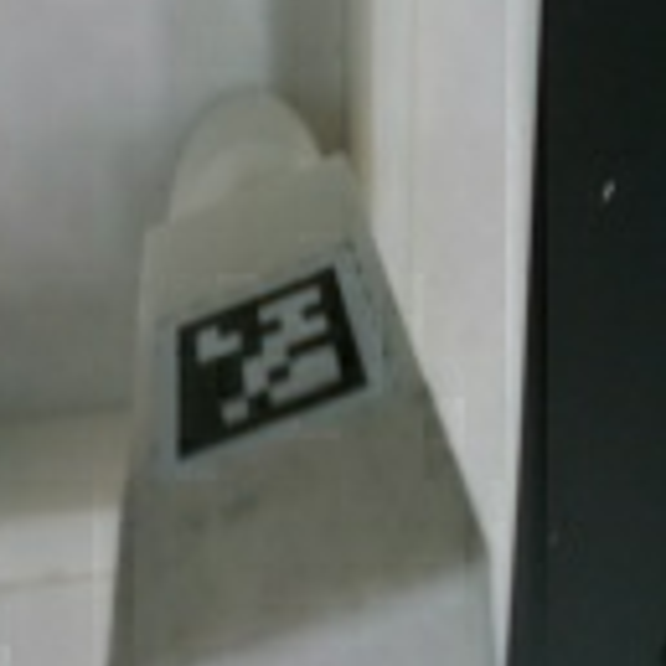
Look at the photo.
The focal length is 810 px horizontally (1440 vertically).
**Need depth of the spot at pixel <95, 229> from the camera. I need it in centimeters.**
approximately 14.9 centimeters

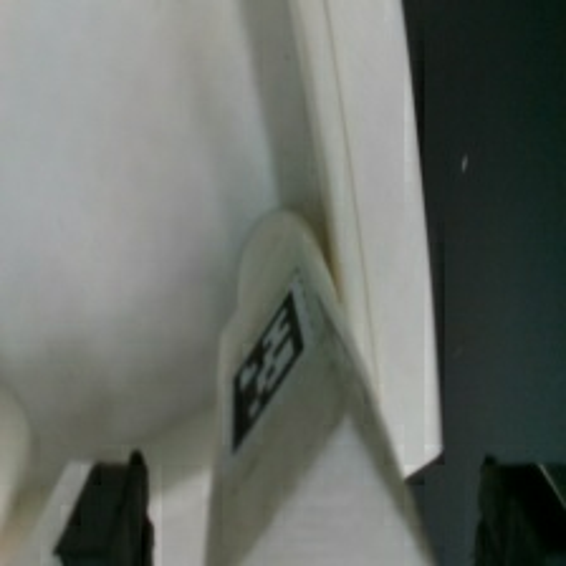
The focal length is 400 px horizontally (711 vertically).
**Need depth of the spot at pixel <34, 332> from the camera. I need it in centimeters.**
approximately 14.0 centimeters

